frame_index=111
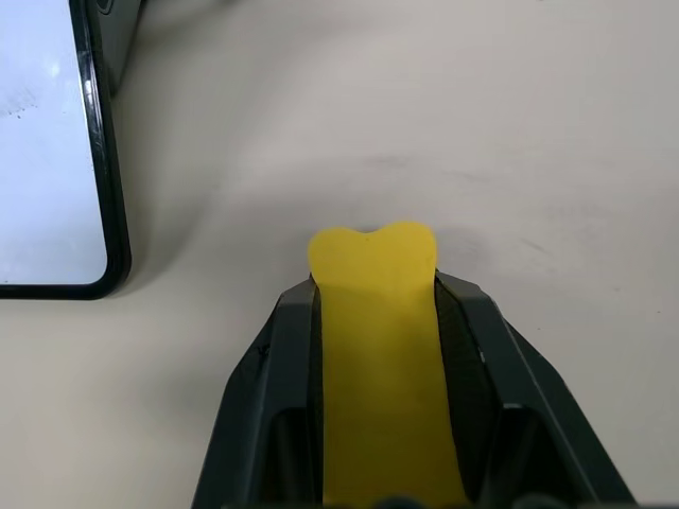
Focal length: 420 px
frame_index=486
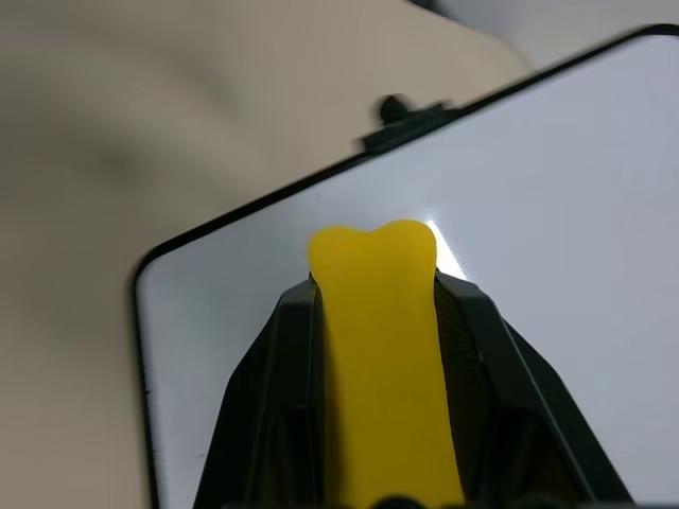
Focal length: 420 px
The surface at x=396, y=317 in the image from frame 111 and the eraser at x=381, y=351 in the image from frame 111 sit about 0.8cm from each other.
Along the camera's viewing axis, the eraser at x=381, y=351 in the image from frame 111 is 8.7cm out.
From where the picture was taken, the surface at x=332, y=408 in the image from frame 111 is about 8.3cm away.
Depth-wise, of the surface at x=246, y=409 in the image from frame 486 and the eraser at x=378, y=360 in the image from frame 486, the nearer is the surface at x=246, y=409 in the image from frame 486.
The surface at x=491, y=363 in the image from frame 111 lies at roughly 6.4cm from the camera.
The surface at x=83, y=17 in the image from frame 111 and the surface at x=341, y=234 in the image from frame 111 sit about 7.6cm from each other.
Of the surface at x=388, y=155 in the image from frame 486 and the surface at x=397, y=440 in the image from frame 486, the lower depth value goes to the surface at x=397, y=440 in the image from frame 486.
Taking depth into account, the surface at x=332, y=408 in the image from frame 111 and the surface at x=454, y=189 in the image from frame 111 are 7.0cm apart.
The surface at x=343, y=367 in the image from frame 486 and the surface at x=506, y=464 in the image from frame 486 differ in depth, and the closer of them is the surface at x=506, y=464 in the image from frame 486.
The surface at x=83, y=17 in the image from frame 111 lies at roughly 9.3cm from the camera.
